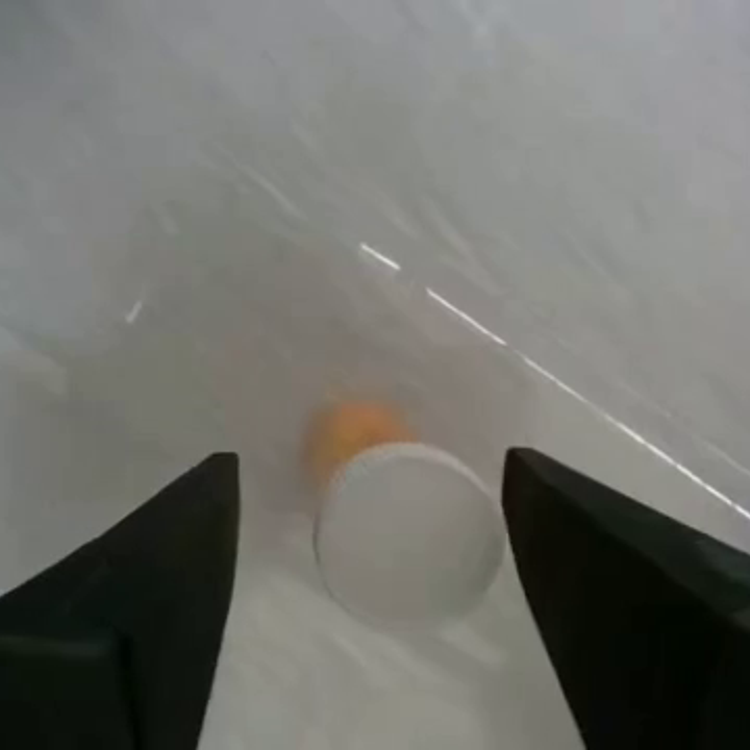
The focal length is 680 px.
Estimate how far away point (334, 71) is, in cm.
14.8
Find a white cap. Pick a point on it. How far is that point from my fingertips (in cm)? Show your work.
Where the fingertips would meet: pixel (385, 488), depth ≈ 10.9 cm
White cap: pixel (411, 532), depth ≈ 9.5 cm
Ahead = object depth − fingertip depth = 9.5 − 10.9 = -1.4 cm
Right of the fingertips ≈ 0.2 cm
Down from the fingertips ≈ 0.4 cm
Straight-line distance = √(ahead² + right² + down²) = √((-1.4)² + 0.2² + 0.4²) = 1.5 cm
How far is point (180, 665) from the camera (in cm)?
7.4
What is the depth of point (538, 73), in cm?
14.9
